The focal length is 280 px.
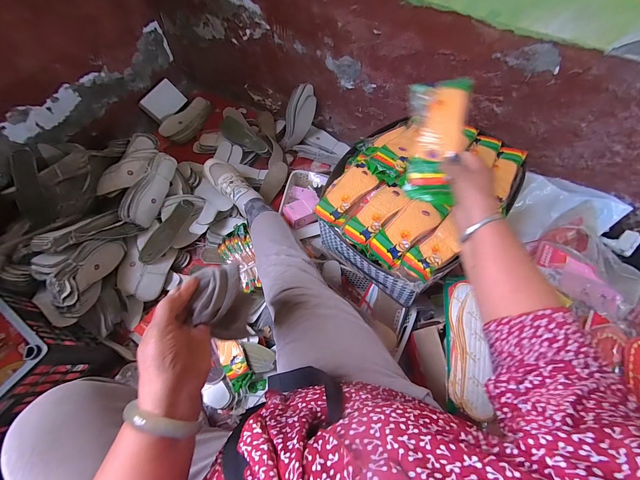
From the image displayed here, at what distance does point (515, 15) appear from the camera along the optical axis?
595 millimetres

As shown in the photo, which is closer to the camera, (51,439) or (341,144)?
(51,439)

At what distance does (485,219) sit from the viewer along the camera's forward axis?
36.0 cm

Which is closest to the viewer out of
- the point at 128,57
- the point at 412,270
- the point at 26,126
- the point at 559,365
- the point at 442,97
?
the point at 559,365

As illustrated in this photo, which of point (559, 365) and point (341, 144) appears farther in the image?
point (341, 144)

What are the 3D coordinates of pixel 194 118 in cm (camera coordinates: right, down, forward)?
(-50.5, -48.6, 110.8)

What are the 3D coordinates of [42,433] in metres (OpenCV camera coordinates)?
(-0.314, 0.219, 0.313)

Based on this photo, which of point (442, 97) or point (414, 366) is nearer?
point (442, 97)

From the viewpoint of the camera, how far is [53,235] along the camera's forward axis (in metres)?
0.694

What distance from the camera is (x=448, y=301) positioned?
58.9cm

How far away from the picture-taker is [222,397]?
0.706 m

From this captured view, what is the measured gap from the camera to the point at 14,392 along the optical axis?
52.6 centimetres

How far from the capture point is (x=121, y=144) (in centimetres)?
88.6

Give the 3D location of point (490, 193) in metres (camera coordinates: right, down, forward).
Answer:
(0.230, -0.063, 0.373)

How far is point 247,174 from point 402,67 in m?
0.585

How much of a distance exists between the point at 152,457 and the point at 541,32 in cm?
97.3

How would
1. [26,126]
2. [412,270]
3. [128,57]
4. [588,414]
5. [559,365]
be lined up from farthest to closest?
[128,57]
[26,126]
[412,270]
[559,365]
[588,414]

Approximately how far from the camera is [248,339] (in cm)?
74.5

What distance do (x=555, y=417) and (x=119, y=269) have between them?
975 mm

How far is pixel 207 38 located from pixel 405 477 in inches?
49.97

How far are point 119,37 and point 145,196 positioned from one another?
0.553 m

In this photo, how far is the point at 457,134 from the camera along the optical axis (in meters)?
0.434

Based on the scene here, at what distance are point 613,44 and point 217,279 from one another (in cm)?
90.2
